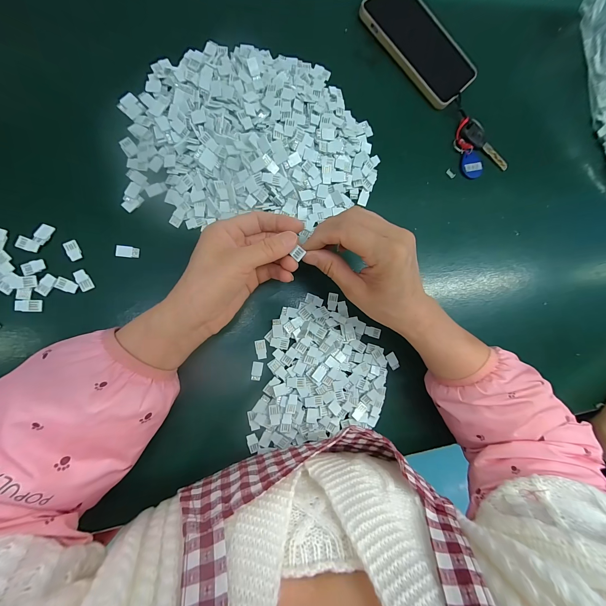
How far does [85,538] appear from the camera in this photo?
198 mm

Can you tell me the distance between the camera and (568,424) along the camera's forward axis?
0.241m

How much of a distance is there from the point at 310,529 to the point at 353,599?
0.044 meters

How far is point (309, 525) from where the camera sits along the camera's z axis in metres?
0.194

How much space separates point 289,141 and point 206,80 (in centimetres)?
11.1

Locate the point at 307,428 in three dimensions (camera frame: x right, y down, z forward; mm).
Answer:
(5, 138, 282)

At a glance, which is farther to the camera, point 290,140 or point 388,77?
point 388,77

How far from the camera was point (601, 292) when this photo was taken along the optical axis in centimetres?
40.3

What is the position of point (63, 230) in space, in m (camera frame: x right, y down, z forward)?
(-0.247, -0.075, 0.266)

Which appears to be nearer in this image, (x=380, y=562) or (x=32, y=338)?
(x=380, y=562)

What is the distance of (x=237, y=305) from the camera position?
249mm

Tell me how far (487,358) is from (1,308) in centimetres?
47.8

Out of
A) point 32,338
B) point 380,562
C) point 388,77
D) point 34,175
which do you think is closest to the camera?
point 380,562

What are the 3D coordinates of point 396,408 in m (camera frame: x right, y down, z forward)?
(0.120, 0.135, 0.331)

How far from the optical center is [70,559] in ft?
0.565

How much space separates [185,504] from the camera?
20.1cm

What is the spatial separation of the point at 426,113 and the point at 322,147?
175 mm

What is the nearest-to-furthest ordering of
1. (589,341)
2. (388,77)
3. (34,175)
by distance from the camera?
1. (388,77)
2. (589,341)
3. (34,175)

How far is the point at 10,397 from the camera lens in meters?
0.176

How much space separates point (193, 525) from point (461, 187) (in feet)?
1.472

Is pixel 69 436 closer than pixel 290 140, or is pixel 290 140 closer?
pixel 69 436

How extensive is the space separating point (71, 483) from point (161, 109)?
353mm

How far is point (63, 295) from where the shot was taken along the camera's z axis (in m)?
0.260
